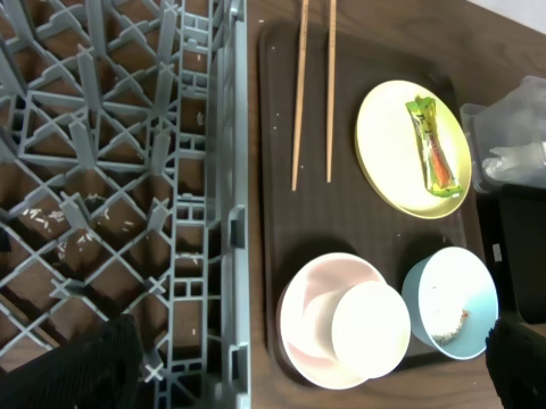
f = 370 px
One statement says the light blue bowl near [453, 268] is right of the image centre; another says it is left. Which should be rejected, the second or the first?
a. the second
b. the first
a. the second

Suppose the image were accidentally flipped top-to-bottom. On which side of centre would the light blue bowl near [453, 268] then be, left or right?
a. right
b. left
a. right

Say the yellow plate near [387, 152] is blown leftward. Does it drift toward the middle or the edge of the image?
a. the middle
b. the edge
a. the middle

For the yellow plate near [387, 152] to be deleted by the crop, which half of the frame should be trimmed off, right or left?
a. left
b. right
b. right

